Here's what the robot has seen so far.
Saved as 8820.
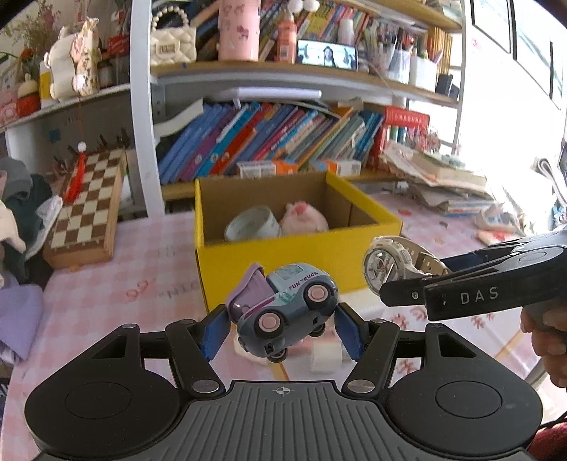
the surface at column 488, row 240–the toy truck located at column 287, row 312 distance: 59.9 centimetres
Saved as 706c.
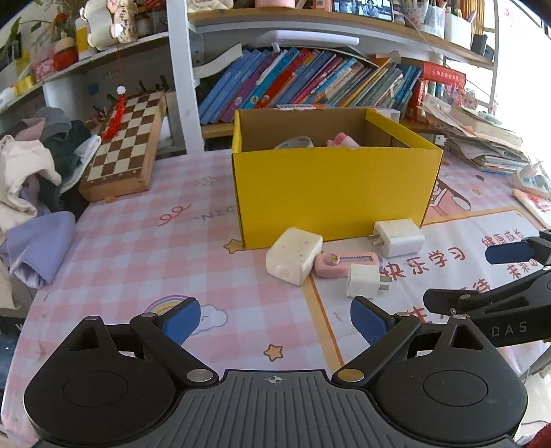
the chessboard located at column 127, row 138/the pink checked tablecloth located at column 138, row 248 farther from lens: The chessboard
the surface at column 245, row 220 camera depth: 26.6 centimetres
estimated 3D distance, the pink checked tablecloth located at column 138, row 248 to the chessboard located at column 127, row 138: 26.7 centimetres
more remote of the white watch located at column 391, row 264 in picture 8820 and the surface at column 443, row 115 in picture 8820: The surface at column 443, row 115 in picture 8820
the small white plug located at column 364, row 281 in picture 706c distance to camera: 22.1 centimetres
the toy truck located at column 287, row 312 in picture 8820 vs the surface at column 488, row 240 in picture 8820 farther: The surface at column 488, row 240 in picture 8820
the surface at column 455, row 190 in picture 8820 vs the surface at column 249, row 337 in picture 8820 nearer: The surface at column 249, row 337 in picture 8820
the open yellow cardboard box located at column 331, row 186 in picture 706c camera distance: 25.1 centimetres
